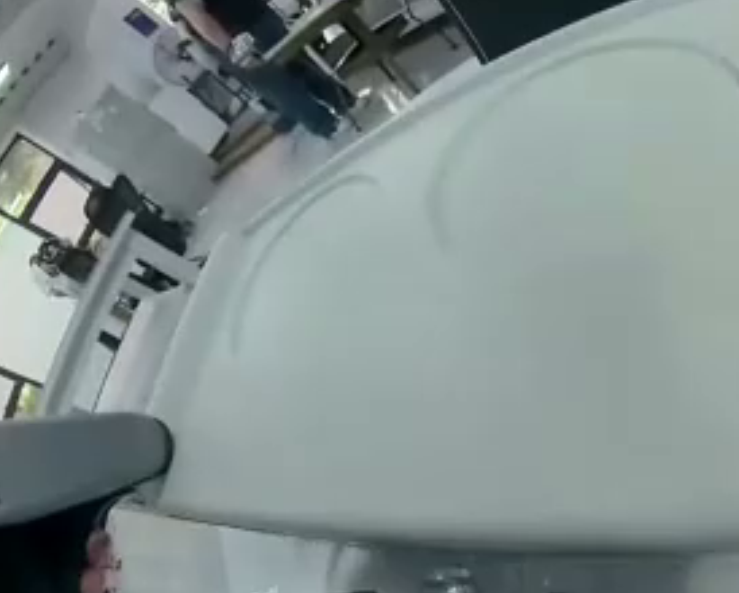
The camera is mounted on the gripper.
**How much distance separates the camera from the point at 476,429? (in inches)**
2.6 inches

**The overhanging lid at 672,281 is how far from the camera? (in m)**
0.055 metres

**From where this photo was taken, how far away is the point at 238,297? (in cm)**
17.7 centimetres

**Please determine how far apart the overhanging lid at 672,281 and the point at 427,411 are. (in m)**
0.050 metres

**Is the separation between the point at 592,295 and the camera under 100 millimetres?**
yes

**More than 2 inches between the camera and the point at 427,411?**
yes

